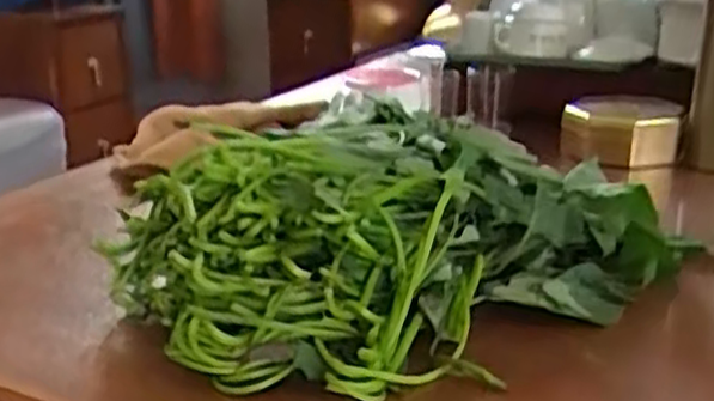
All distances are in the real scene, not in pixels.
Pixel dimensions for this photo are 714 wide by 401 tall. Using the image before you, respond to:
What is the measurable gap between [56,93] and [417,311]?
1444 mm

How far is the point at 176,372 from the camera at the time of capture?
0.520m

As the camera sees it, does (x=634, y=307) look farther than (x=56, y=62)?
No

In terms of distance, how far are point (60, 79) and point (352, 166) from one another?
1.402 m

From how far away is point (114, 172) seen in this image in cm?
89.3

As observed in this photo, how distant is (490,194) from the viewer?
0.582 m

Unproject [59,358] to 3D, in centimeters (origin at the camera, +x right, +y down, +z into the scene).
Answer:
(-18.6, 9.8, 53.2)

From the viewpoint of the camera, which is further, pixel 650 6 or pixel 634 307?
pixel 650 6

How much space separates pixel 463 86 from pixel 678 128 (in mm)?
239

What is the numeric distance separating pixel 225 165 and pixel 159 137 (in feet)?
1.467

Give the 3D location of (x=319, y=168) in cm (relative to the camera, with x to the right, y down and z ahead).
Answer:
(-2.3, -1.9, 52.7)

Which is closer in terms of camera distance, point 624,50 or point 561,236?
point 561,236

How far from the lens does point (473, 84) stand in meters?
1.021

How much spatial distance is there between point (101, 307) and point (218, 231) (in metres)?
0.134

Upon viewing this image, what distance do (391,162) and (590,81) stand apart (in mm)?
502

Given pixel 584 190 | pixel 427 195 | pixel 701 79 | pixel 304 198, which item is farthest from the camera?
pixel 701 79

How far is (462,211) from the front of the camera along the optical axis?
1.904 feet

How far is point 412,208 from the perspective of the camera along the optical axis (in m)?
0.569

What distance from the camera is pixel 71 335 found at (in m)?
0.554

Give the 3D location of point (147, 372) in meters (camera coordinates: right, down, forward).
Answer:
(-0.128, 0.105, 0.525)

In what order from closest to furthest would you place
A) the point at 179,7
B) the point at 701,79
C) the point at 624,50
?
the point at 701,79
the point at 624,50
the point at 179,7

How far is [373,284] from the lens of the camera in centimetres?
52.7

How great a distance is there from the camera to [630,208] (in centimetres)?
62.8
